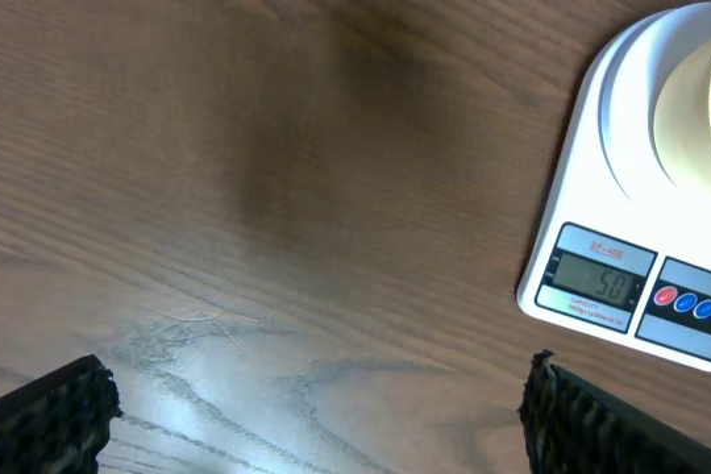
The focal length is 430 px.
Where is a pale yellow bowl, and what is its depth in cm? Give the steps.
Position in the image: (701, 171)
Endpoints: (696, 52), (696, 194)
Size in pixels = 194 - 52 = 142 px
Actual size ≈ 7.8 cm
Depth = focal length × actual size / size in pixels = 430 × 7.8 / 142 = 23.6 cm
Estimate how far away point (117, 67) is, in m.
0.252
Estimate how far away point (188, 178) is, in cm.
25.5
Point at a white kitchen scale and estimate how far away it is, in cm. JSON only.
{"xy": [632, 274], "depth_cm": 26.6}
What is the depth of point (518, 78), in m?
0.280
